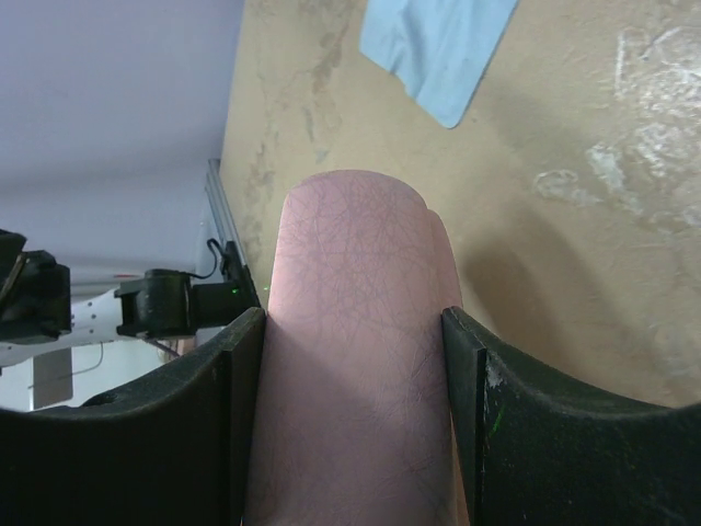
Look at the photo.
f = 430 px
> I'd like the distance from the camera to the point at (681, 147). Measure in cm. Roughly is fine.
15 cm
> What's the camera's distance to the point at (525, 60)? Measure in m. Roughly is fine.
0.20 m
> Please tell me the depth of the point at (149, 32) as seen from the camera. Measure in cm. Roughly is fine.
58 cm
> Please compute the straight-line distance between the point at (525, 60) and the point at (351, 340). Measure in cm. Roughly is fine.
16 cm
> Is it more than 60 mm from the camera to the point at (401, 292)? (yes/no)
yes
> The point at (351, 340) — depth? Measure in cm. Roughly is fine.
13 cm
